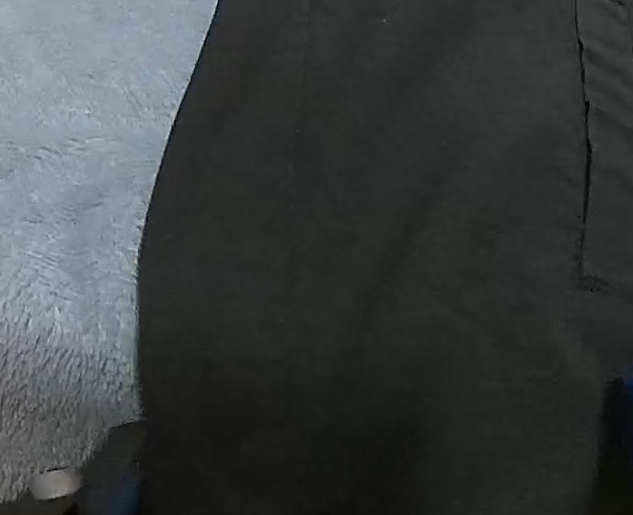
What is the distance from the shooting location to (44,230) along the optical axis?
0.373ft

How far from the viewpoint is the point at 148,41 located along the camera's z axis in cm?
13.5

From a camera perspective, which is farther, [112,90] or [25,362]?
[112,90]

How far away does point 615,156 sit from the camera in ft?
0.45

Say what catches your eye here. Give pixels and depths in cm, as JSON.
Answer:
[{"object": "large jacket", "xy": [466, 148], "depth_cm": 13.0}]

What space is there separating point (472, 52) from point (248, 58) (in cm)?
6.1

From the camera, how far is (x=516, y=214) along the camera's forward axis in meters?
0.12

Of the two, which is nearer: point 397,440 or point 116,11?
point 397,440

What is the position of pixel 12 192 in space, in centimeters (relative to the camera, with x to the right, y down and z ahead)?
(-7.0, -1.3, 11.5)

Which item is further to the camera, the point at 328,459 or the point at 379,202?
the point at 379,202

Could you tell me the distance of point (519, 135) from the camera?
0.439 ft

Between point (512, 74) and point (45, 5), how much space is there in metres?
0.13

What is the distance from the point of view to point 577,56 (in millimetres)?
151

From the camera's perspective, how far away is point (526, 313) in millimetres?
115

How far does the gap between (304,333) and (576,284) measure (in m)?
0.06

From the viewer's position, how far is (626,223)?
0.421 feet

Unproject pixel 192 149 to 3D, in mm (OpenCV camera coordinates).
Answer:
(-29, -24, 125)
